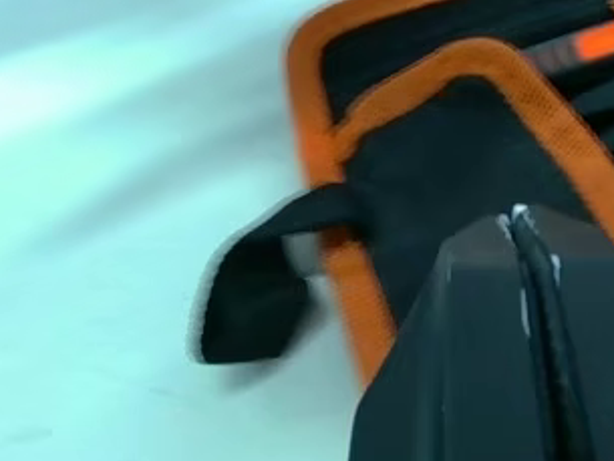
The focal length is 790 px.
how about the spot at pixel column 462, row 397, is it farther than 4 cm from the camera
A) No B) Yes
B
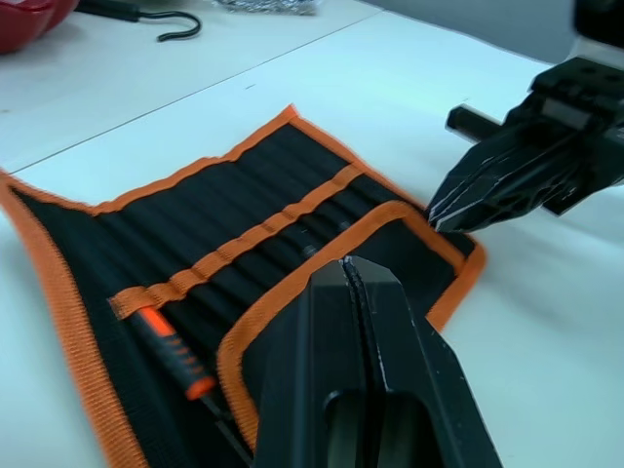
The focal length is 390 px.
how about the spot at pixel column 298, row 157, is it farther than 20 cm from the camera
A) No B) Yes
B
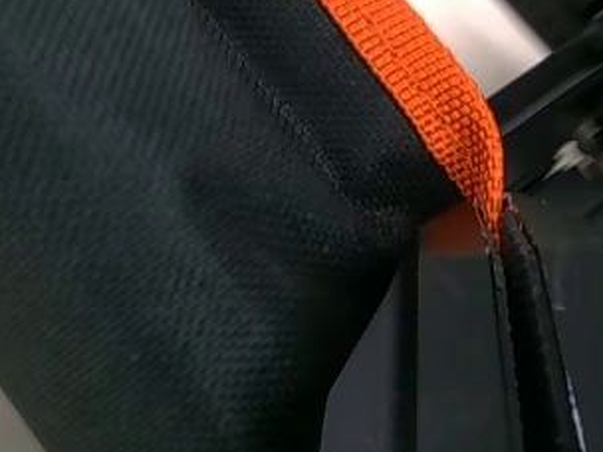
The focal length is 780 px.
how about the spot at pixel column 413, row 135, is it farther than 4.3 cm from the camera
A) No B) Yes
B
